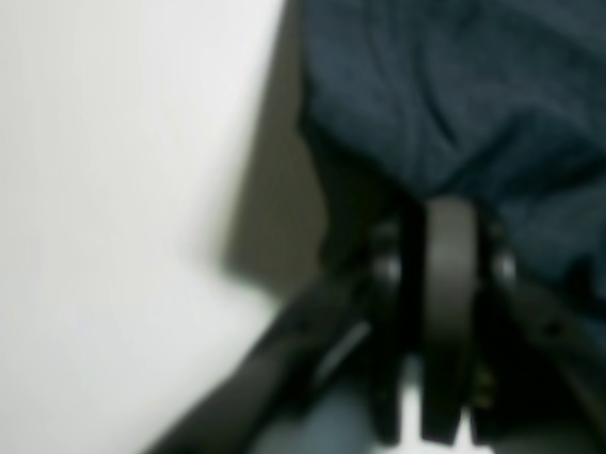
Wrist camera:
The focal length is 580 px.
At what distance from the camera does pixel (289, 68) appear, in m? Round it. 0.14 m.
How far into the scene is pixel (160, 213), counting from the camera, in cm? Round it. Maybe 13 cm.
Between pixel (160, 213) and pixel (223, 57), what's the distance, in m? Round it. Around 0.04 m, point to point.
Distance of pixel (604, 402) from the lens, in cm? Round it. Somewhere near 6 cm.
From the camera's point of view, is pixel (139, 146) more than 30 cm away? no
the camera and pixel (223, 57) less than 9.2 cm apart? no
